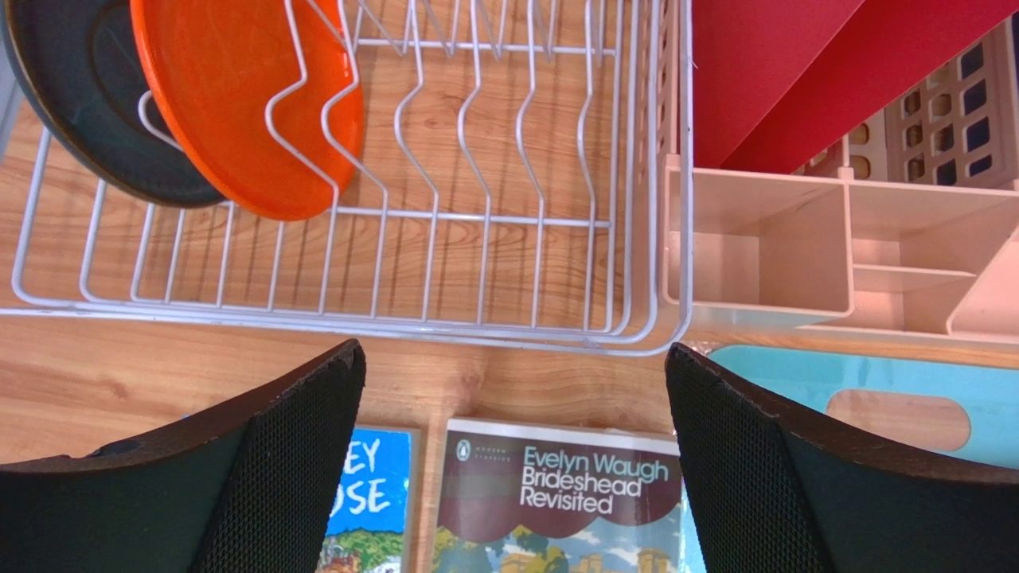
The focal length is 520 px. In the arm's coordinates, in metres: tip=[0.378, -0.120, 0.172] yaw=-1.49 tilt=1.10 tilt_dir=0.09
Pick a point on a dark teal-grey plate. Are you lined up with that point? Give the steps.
Dark teal-grey plate: pixel (83, 108)
Going straight down, the gripper lands at: (517, 384)
Offset right in the picture: about -0.195 m
Offset up in the picture: about 0.113 m
Picture right, in the arm's axes = (cos(yaw), sin(yaw)) = (cos(-1.49), sin(-1.49)) = (0.081, -0.997)
Picture up, in the arm's axes = (-sin(yaw), cos(yaw)) = (0.997, 0.081)
Move = offset right * picture right + offset up * picture up = -0.195 * (0.081, -0.997) + 0.113 * (0.997, 0.081) = (0.097, 0.204) m
Target = tip + move = (0.378, -0.120) + (0.097, 0.204) = (0.475, 0.084) m
Length of the move = sqrt(0.097^2 + 0.204^2) = 0.226 m
Lined up (within 0.02 m)? 0.226 >= 0.02, so no
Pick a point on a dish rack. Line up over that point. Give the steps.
Dish rack: pixel (358, 319)
Going straight down, the gripper lands at: (517, 384)
Offset right in the picture: about -0.095 m
Offset up in the picture: about 0.036 m
Picture right, in the arm's axes = (cos(yaw), sin(yaw)) = (cos(-1.49), sin(-1.49)) = (0.081, -0.997)
Picture up, in the arm's axes = (-sin(yaw), cos(yaw)) = (0.997, 0.081)
Move = offset right * picture right + offset up * picture up = -0.095 * (0.081, -0.997) + 0.036 * (0.997, 0.081) = (0.028, 0.098) m
Target = tip + move = (0.378, -0.120) + (0.028, 0.098) = (0.406, -0.022) m
Length of the move = sqrt(0.028^2 + 0.098^2) = 0.102 m
Lined up to begin with (within 0.02 m)? 0.102 >= 0.02, so no
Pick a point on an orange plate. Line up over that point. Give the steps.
Orange plate: pixel (227, 96)
Going straight down, the gripper lands at: (517, 384)
Offset right in the picture: about -0.136 m
Offset up in the picture: about 0.124 m
Picture right, in the arm's axes = (cos(yaw), sin(yaw)) = (cos(-1.49), sin(-1.49)) = (0.081, -0.997)
Picture up, in the arm's axes = (-sin(yaw), cos(yaw)) = (0.997, 0.081)
Move = offset right * picture right + offset up * picture up = -0.136 * (0.081, -0.997) + 0.124 * (0.997, 0.081) = (0.113, 0.146) m
Target = tip + move = (0.378, -0.120) + (0.113, 0.146) = (0.491, 0.026) m
Length of the move = sqrt(0.113^2 + 0.146^2) = 0.185 m
Lined up to begin with (within 0.02 m)? 0.185 >= 0.02, so no
